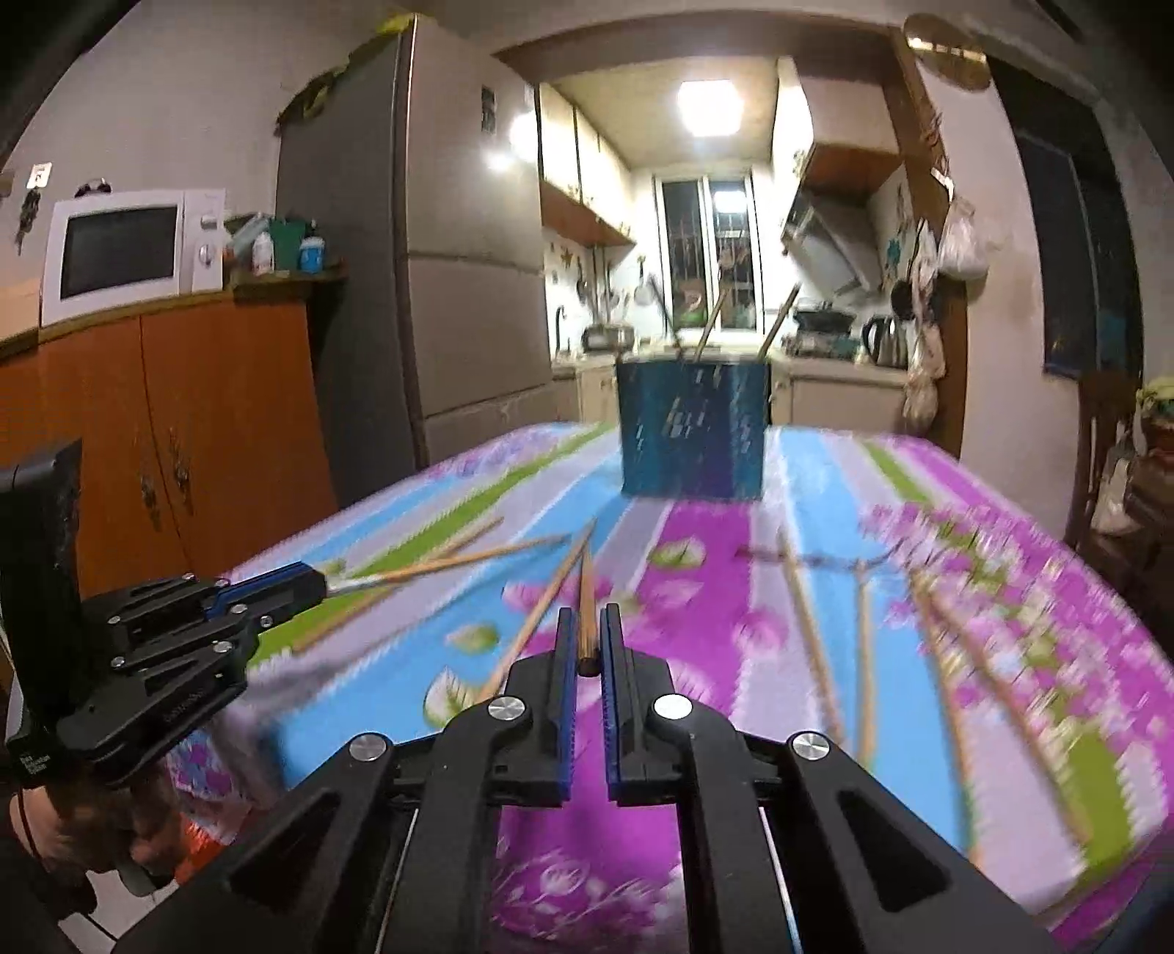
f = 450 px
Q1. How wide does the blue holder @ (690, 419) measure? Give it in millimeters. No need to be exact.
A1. around 144 millimetres

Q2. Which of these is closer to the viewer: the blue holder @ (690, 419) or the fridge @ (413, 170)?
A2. the blue holder

